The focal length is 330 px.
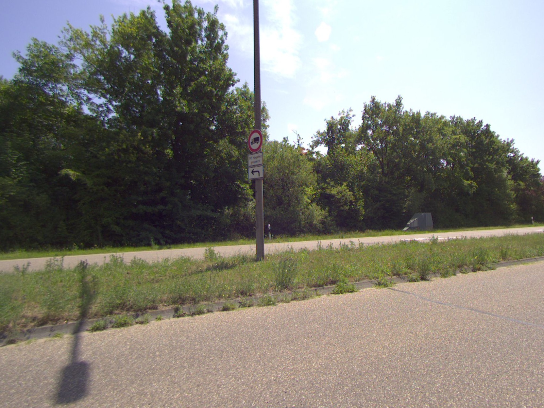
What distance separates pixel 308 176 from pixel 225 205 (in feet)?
23.0

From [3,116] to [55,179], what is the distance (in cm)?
546

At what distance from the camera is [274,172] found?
25344 mm

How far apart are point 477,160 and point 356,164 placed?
20101 mm

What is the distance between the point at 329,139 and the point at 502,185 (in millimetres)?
27115

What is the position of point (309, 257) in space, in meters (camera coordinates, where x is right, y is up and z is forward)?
(0.99, -1.35, 8.79)

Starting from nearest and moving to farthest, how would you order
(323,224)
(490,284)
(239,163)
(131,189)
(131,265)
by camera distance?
(490,284)
(131,265)
(131,189)
(239,163)
(323,224)

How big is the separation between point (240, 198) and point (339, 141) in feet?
47.2

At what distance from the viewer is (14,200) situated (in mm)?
16529

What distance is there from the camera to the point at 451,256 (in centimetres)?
831

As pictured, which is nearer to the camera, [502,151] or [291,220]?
[291,220]

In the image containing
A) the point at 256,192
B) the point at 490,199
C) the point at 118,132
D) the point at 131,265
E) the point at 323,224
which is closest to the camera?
the point at 131,265

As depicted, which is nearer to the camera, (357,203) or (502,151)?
(357,203)

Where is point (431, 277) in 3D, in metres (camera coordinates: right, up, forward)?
(3.49, -1.54, 7.14)

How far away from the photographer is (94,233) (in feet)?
57.3

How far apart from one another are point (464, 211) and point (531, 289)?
130 ft

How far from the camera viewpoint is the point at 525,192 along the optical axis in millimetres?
50723

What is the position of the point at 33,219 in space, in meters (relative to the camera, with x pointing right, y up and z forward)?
(-11.38, -0.71, 16.65)

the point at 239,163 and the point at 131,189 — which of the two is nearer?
the point at 131,189

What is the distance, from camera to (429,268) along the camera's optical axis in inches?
305

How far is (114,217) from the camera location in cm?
1818

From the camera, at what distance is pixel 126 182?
20776 millimetres

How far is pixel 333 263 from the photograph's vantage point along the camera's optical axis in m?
6.96
